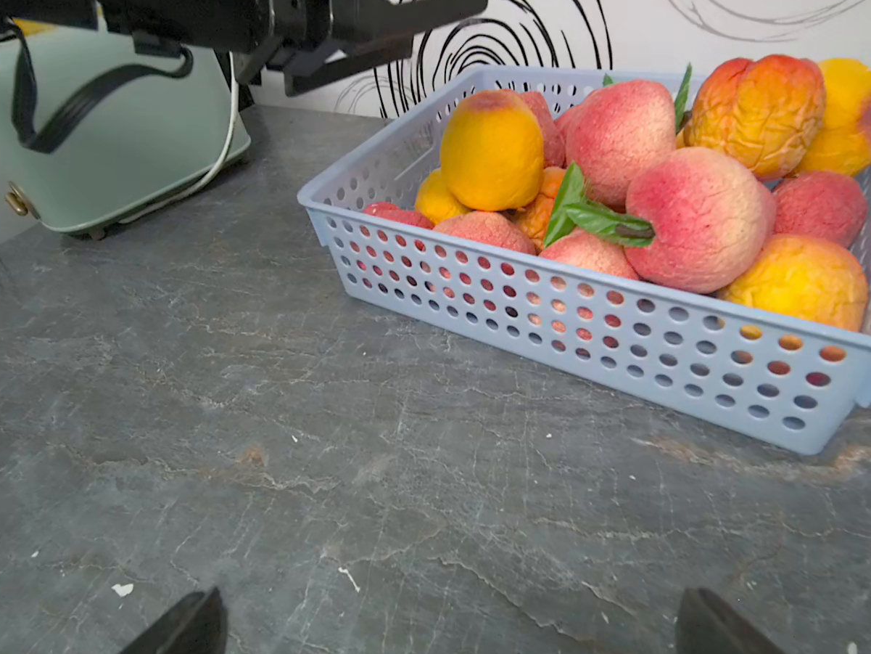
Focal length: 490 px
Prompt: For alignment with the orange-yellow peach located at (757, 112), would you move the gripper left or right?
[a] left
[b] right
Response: b

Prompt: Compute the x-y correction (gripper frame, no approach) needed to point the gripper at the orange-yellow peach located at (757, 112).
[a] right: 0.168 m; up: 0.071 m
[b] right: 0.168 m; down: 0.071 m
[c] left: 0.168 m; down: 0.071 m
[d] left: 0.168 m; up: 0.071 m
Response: a

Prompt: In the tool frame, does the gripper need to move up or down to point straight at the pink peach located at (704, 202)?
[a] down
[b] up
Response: b

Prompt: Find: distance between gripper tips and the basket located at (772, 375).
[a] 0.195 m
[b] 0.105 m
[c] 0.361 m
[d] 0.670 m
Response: a

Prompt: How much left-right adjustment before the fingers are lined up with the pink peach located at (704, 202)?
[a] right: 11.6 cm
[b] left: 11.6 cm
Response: a

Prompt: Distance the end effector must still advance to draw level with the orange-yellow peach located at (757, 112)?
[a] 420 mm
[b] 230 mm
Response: b

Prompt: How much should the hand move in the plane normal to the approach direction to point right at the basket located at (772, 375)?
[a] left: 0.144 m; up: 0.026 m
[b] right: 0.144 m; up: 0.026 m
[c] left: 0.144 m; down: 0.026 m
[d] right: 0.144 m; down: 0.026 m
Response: d

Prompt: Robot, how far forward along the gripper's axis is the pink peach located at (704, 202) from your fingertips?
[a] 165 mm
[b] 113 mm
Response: a

